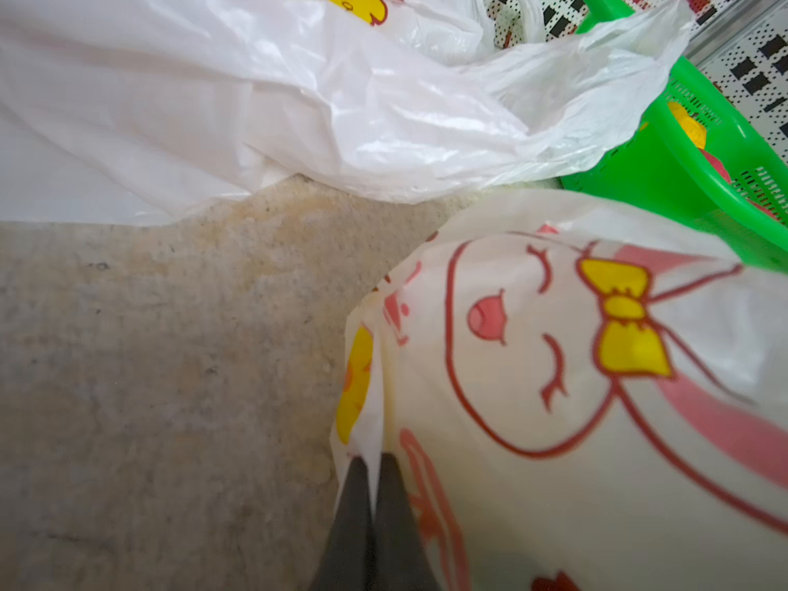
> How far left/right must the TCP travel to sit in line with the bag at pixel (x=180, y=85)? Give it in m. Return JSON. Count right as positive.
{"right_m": -0.052}
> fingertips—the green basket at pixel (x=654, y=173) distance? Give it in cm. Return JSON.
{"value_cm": 27.7}
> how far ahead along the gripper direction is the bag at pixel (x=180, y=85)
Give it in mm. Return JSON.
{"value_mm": 45}
